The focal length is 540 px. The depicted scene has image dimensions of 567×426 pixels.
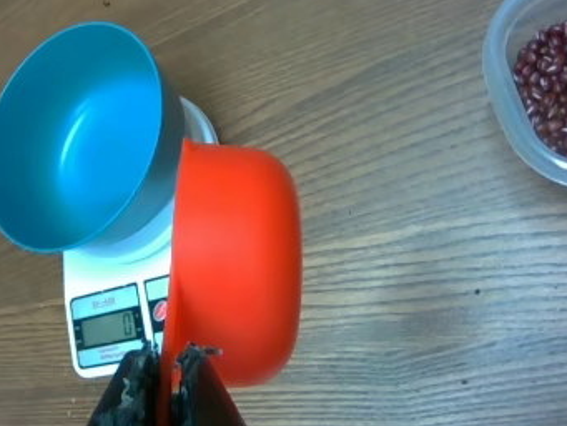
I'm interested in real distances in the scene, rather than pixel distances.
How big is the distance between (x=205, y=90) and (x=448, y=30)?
0.185m

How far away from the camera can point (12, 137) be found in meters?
0.395

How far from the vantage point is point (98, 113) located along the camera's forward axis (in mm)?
421

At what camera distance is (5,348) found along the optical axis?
0.460 metres

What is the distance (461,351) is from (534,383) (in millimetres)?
37

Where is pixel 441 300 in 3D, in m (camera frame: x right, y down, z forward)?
(0.090, 0.051, 0.345)

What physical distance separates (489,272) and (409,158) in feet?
0.273

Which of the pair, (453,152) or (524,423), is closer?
(524,423)

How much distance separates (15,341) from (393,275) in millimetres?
332

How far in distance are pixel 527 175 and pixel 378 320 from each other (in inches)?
4.78

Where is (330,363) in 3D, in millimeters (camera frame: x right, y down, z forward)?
(27, 95, 359)

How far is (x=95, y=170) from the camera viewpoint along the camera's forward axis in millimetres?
414

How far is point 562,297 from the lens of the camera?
324 mm

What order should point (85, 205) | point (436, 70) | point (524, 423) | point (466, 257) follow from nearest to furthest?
point (524, 423), point (466, 257), point (436, 70), point (85, 205)

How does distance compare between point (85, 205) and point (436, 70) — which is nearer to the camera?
point (436, 70)

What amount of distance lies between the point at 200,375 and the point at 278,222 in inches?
1.59

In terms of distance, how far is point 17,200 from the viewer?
0.386 m

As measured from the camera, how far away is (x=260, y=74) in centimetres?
42.6

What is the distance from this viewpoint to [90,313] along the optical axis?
1.344ft

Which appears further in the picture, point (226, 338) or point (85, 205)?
point (85, 205)

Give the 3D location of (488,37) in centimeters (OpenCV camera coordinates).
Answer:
(10.2, -9.0, 29.3)

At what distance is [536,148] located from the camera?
274 mm

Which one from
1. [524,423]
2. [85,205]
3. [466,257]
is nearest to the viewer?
[524,423]
